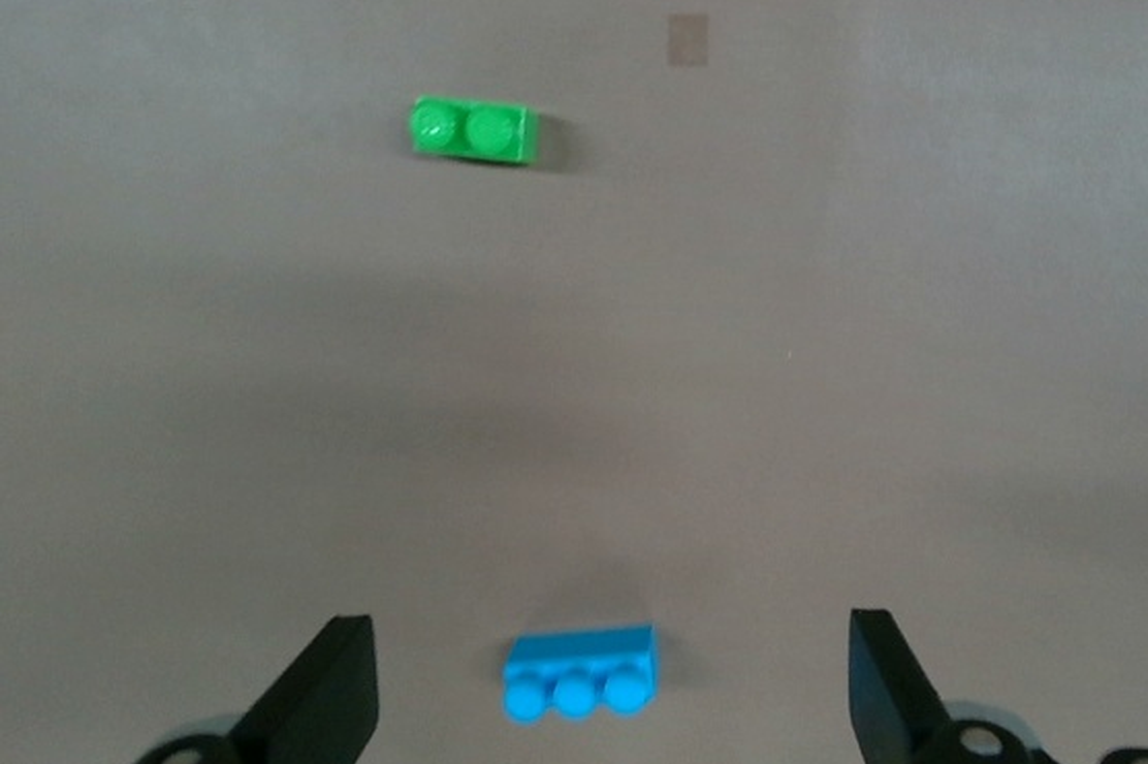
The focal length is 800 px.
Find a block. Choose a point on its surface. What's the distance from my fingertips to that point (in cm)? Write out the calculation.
Where the fingertips would meet: at (616, 627), depth: about 16.4 cm
Block: at (566, 672), depth: about 50.3 cm
Ahead = object depth - fingertip depth = 50.3 - 16.4 = 33.9 cm
Right of the fingertips: about -5.3 cm
Down from the fingertips: about 15.7 cm
Distance = sqrt(ahead^2 + right^2 + down^2) = sqrt(33.9^2 + (-5.3)^2 + 15.7^2) = 37.7 cm
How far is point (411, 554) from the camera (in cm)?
53.7
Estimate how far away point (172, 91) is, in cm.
49.4
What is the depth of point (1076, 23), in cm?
46.6
